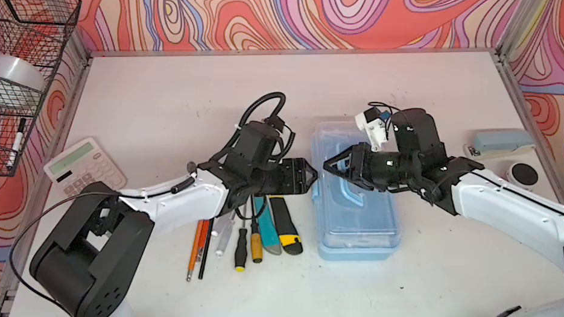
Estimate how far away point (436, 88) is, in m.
1.163
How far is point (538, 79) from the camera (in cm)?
113.2
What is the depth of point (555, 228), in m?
0.490
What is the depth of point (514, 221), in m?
0.541
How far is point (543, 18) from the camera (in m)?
1.120
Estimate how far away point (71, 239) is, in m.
0.476
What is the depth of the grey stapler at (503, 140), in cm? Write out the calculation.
True span ≈ 14.2 cm
Edge pixels: (473, 140), (533, 140)
Span in pixels = 533 − 473 = 60 px
Focal length ≈ 440 px
Distance = focal length × true span / span in pixels = 440 × 14.2 / 60 = 104.1 cm
